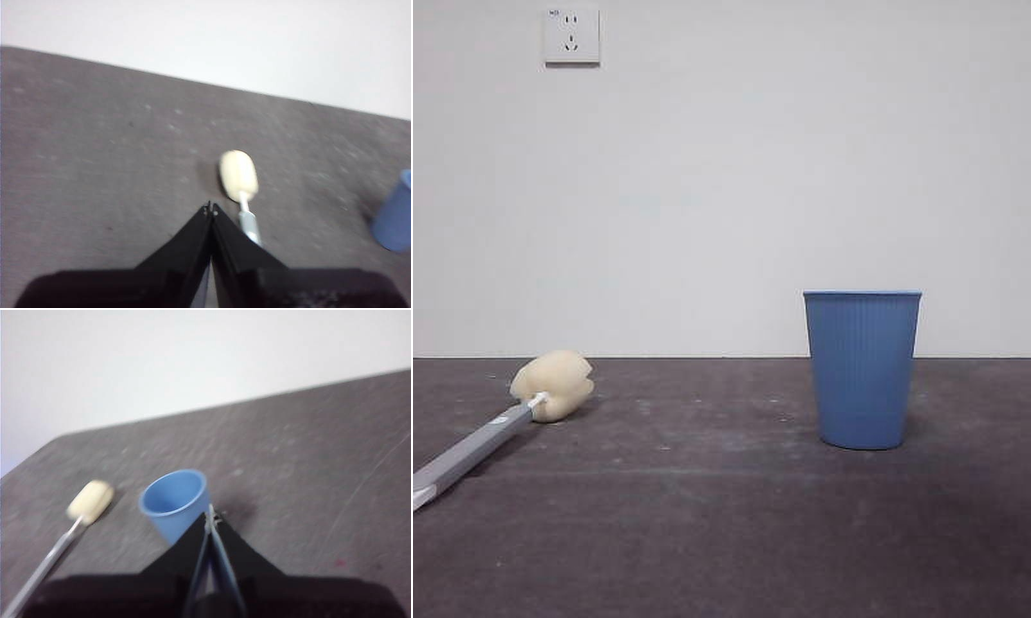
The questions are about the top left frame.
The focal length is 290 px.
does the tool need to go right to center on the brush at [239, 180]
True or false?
true
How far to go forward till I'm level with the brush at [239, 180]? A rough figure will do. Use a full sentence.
The brush at [239, 180] lies ahead of the gripper tips, along the gripper axis, by 28 centimeters.
